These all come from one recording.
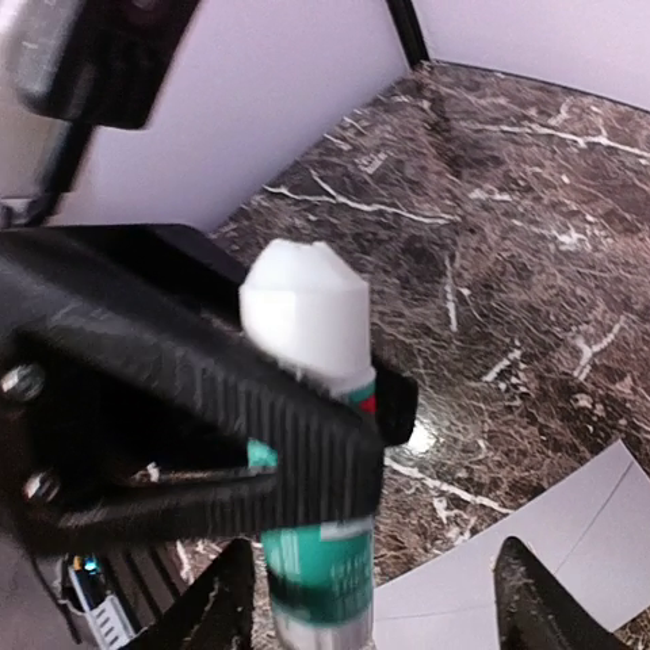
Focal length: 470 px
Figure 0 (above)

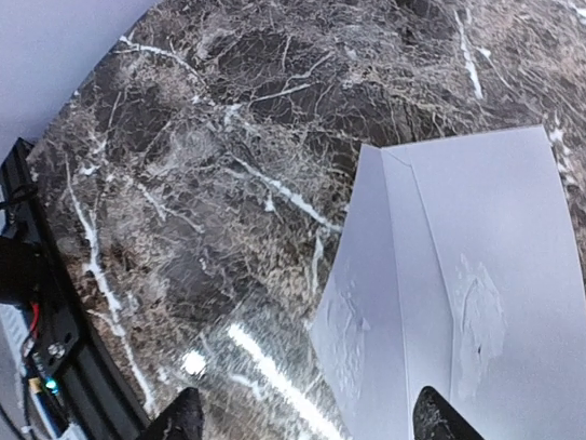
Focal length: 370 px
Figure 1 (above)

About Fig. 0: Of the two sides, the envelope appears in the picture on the right.
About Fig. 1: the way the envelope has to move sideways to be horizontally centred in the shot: left.
